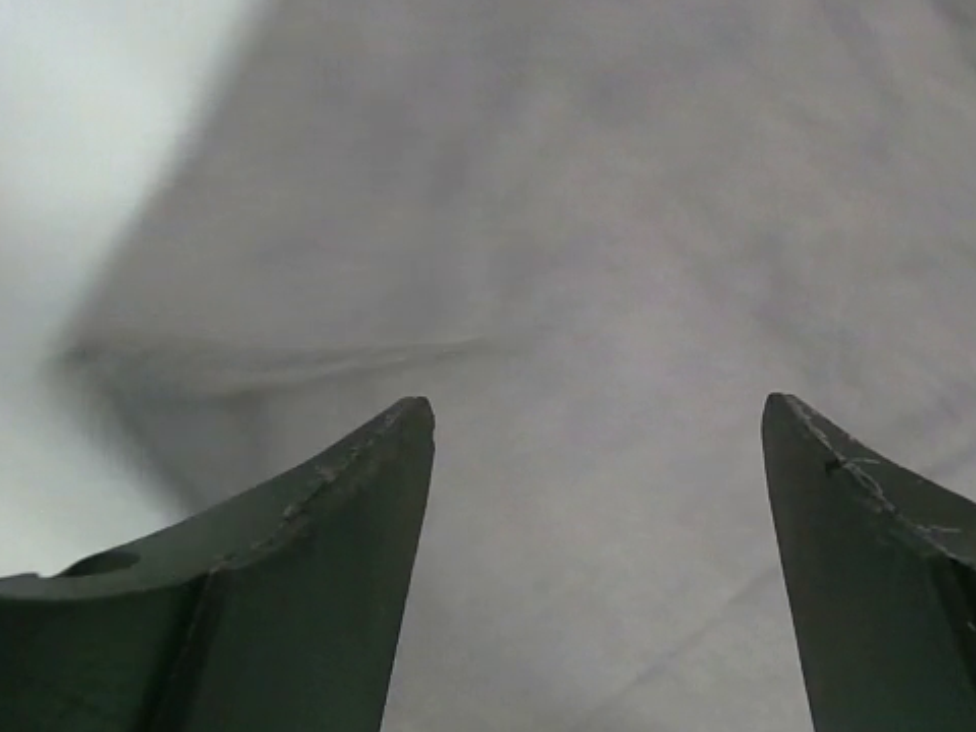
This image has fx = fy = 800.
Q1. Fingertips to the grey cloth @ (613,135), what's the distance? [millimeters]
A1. Approximately 146 millimeters.

